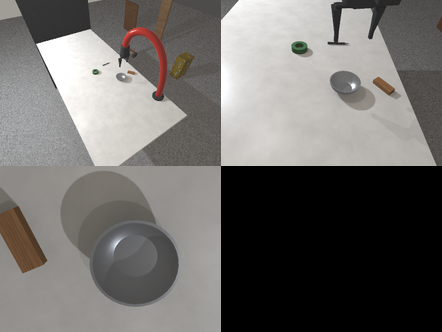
[request] If you stretched a string from the bowl near x=135, y=263 straight to the block near x=19, y=239, how long would it be?
a. 12.5 centimeters
b. 32.4 centimeters
c. 20.1 centimeters
d. 7.8 centimeters
[reply] a.
[request] Measure the straight-line distance from the surface at x=202, y=171 to the surface at x=122, y=255.
a. 6.7 centimeters
b. 3.6 centimeters
c. 22.4 centimeters
d. 12.2 centimeters
[reply] d.
[request] Find out if the bowl near x=135, y=263 is farther than 60 centimeters from the camera
a. No
b. Yes
[reply] a.
[request] Tell me how far into the scene the block near x=19, y=239 sits, measured from the camera.
a. 13.4 centimeters
b. 30.2 centimeters
c. 20.1 centimeters
d. 45.4 centimeters
[reply] b.
[request] Let me know the depth of the surface at x=74, y=187.
a. 15.2 centimeters
b. 29.5 centimeters
[reply] b.
